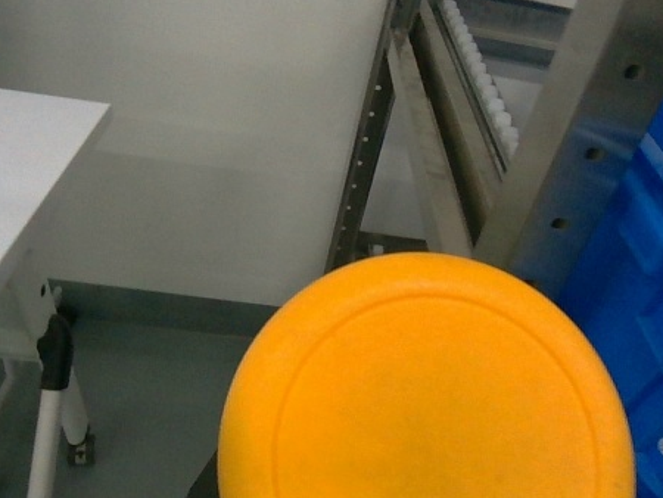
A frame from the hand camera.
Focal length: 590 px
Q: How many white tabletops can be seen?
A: Just one
Q: Does the point at (441, 47) sit beyond the 20 inches mark from the camera? (Y/N)
A: Y
Q: Which is the closer of the two, the point at (432, 75) or the spot seen at (426, 430)?
A: the spot seen at (426, 430)
Q: The point at (541, 323) and the point at (581, 218): which of them is farther from the lens?
A: the point at (581, 218)
Q: Measure the straight-line distance from the point at (659, 276) to the spot seen at (426, 430). In inches, please.
A: 14.2 inches
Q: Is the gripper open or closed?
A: Can't tell, no jaws are visible
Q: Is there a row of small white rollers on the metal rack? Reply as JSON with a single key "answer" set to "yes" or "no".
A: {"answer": "yes"}
